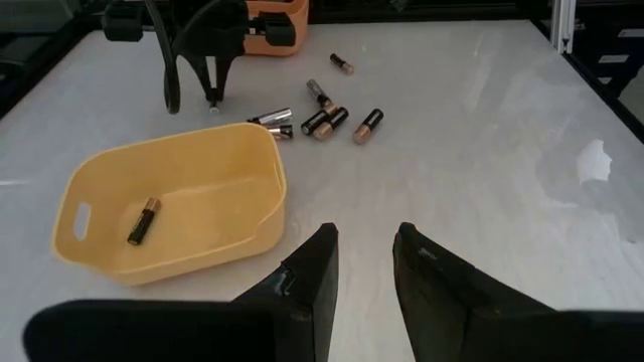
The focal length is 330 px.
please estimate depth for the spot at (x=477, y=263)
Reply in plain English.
That's 253 mm.

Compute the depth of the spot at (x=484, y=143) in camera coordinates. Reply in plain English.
Approximately 339 mm.

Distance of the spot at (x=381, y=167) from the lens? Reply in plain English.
The spot at (x=381, y=167) sits about 320 mm away.

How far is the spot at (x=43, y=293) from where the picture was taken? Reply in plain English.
Approximately 246 mm.

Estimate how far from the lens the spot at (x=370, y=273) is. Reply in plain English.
Around 251 mm.

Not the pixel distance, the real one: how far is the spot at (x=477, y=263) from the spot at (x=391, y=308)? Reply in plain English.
Approximately 78 mm.

